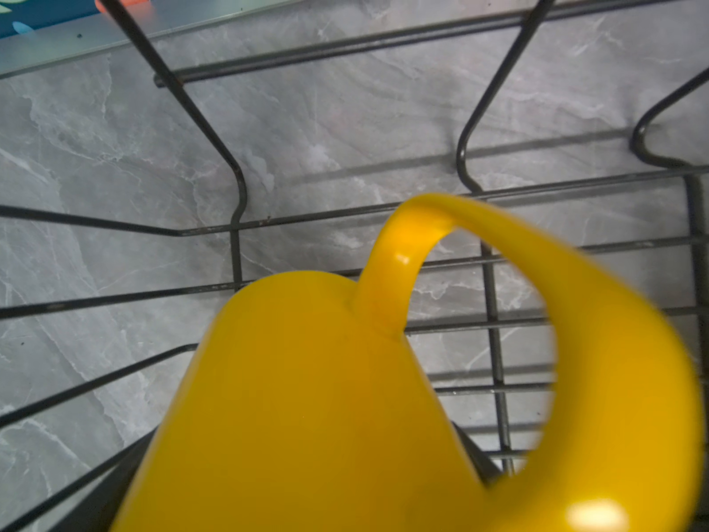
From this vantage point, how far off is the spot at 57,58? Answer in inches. Roughly 5.9 inches.
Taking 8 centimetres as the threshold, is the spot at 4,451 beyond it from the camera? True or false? true
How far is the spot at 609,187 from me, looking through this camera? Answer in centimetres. The camera is 15.9 centimetres from the spot at 609,187.
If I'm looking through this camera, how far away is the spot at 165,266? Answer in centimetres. I'd estimate 14.8 centimetres.
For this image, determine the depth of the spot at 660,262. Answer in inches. I'd say 6.3 inches.
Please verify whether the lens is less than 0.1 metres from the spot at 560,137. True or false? false
